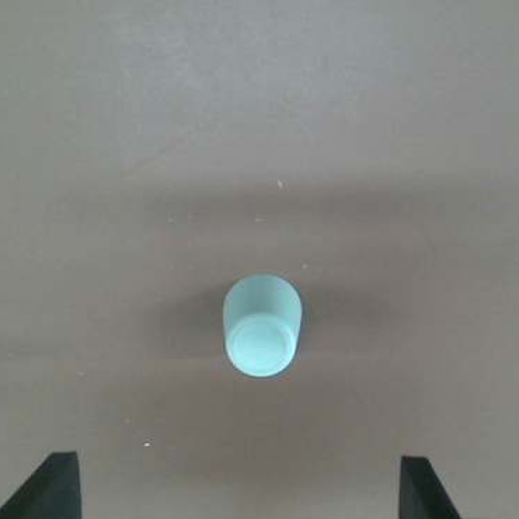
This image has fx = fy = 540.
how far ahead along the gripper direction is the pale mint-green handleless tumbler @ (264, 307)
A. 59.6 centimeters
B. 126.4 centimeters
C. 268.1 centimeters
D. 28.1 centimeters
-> D. 28.1 centimeters
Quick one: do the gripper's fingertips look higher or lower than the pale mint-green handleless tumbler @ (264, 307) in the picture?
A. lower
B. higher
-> A. lower
